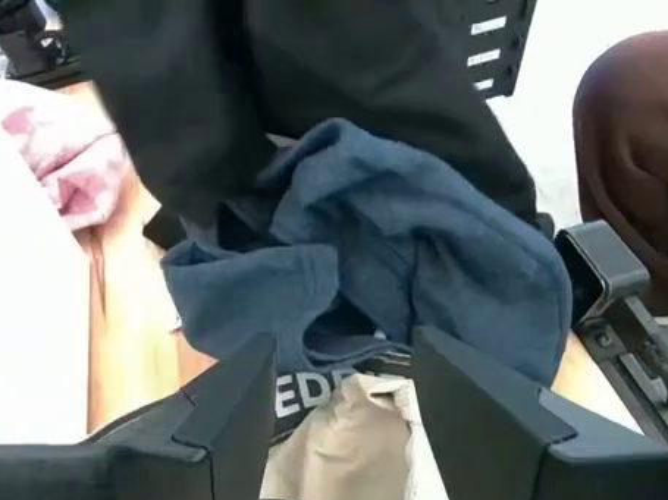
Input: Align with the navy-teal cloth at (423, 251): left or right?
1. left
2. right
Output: 2. right
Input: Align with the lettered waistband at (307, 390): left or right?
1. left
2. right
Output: 1. left
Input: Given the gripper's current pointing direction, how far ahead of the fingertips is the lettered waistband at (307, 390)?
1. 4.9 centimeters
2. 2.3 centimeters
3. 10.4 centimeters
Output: 3. 10.4 centimeters
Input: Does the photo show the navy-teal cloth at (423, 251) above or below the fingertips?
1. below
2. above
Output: 2. above
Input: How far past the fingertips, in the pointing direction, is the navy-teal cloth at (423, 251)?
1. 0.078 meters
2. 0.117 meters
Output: 2. 0.117 meters
